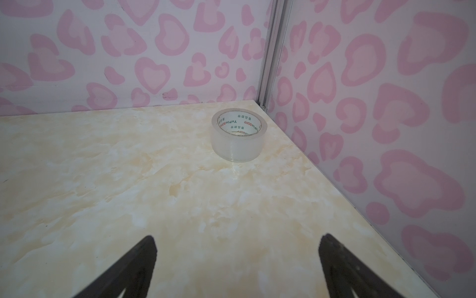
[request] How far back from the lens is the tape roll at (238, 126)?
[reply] Approx. 34 cm
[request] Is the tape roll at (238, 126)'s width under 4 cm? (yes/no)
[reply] No
